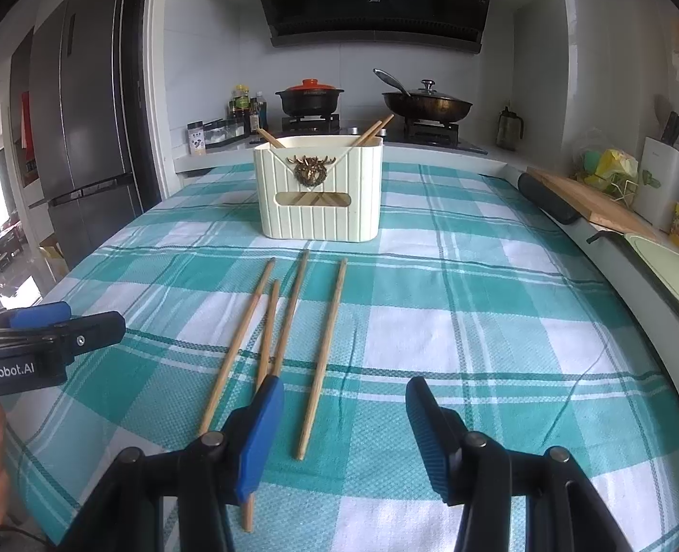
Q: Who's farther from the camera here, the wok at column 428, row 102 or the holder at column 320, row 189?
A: The wok.
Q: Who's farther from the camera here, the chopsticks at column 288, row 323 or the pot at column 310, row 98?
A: The pot.
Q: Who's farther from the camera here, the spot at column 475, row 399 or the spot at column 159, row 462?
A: The spot at column 475, row 399.
